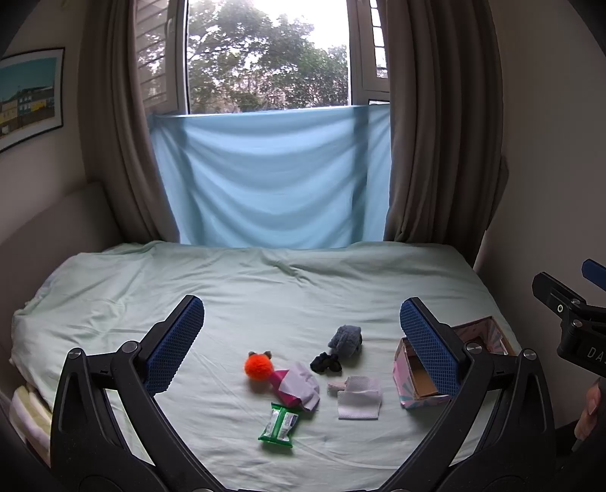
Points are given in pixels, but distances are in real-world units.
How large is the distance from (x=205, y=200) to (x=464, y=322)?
1.339 metres

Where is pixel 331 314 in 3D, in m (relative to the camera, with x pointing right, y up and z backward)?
(0.094, -0.266, -0.719)

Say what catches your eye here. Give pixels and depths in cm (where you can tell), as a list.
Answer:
- box [417,382]
- black scrunchie [326,362]: 54.2 cm
- white folded cloth [359,396]: 44.0 cm
- green wipes pack [279,424]: 38.0 cm
- grey rolled sock [345,337]: 55.9 cm
- blue sheet [265,182]: 114.6 cm

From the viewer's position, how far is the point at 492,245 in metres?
0.838

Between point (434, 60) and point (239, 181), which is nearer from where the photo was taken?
point (434, 60)

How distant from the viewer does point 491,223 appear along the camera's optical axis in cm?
85.5

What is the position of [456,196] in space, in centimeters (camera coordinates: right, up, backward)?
(73.6, 17.1, -93.6)

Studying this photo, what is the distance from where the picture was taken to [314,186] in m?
1.141

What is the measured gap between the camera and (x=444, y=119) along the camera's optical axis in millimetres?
753

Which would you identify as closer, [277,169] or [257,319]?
[257,319]

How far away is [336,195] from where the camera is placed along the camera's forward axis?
115.6 cm

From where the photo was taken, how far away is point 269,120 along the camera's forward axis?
1005 mm

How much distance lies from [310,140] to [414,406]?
42.95 inches

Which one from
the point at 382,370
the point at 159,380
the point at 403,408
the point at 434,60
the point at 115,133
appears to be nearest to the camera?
the point at 159,380

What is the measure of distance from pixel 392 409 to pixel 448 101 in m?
1.082

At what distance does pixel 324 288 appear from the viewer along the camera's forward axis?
2.711ft

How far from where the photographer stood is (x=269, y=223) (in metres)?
1.255

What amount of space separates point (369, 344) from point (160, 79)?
1.553m
